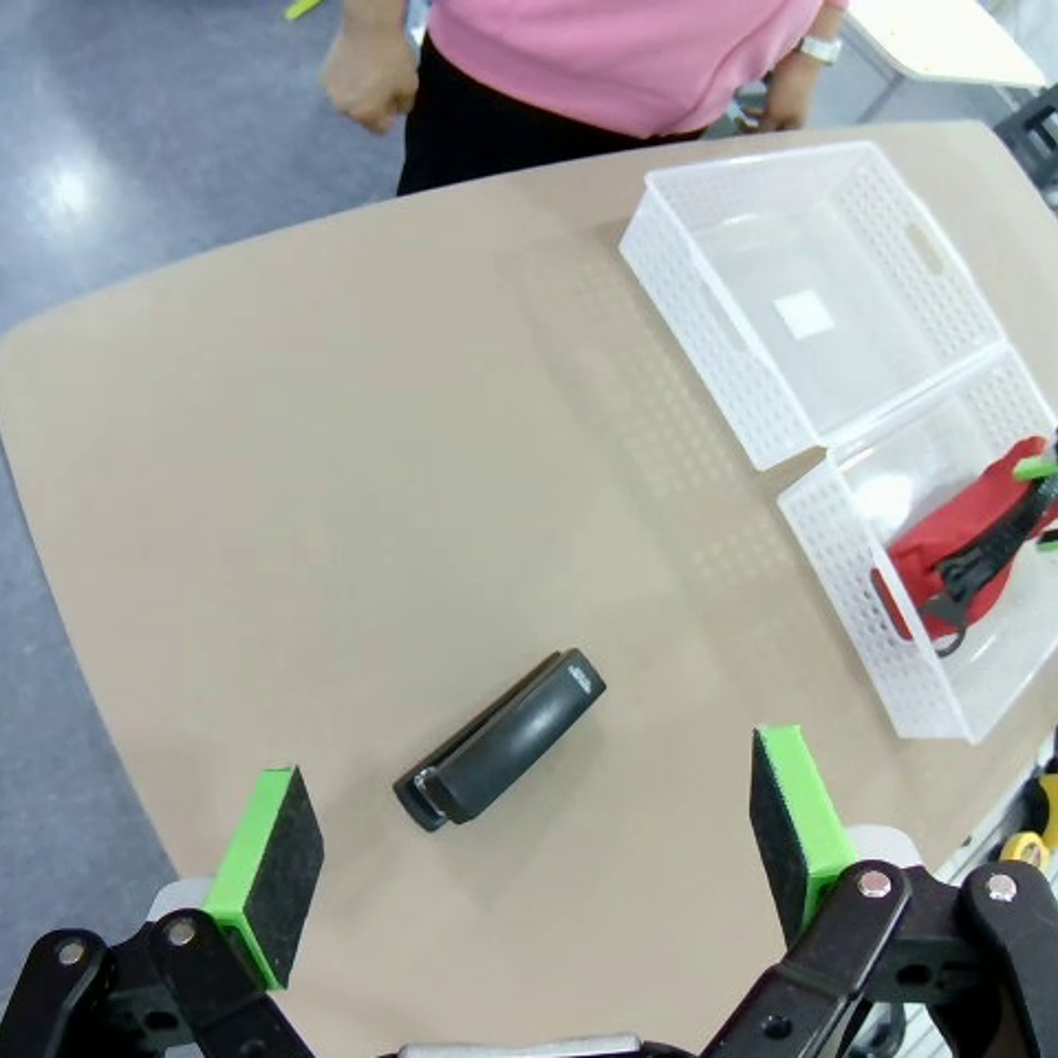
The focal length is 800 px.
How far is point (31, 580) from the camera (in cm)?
120.1
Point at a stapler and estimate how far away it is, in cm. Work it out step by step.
Pixel: (501, 739)
Edges: (412, 818), (595, 670)
Apparent span = √((595 − 412)² + (818 − 670)²) = 235 px
Actual span ≈ 12.2 cm
Distance = focal length × actual span / apparent span = 800 × 12.2 / 235 = 41.5 cm
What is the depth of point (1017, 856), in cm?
61.2
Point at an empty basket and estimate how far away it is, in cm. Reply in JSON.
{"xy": [799, 287], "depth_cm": 59.5}
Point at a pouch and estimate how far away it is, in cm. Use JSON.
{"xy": [962, 554], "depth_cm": 45.0}
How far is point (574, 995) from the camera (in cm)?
39.2
